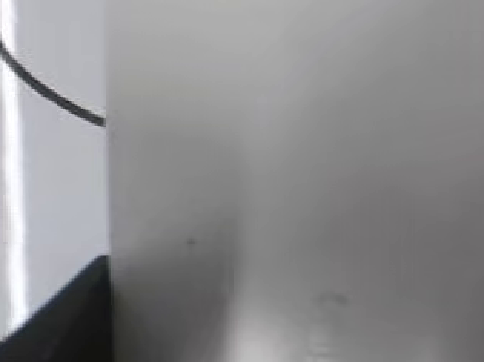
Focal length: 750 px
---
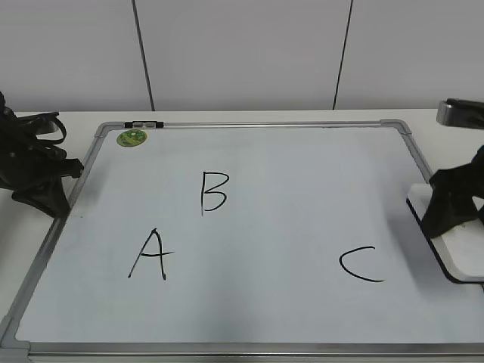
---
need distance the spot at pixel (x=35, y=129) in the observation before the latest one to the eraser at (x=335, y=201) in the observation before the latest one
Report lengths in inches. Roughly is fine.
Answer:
6 inches
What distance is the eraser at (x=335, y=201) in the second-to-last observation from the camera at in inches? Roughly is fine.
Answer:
4 inches
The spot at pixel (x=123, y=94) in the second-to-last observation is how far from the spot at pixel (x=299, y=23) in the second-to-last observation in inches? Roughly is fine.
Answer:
1 inch
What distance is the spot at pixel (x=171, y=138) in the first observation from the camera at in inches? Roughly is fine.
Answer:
4 inches
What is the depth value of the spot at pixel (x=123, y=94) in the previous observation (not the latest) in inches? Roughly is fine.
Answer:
4 inches
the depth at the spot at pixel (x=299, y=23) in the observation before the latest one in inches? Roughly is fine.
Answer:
4 inches
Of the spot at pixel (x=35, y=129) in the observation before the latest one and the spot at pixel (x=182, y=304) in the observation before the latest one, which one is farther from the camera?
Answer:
the spot at pixel (x=35, y=129) in the observation before the latest one
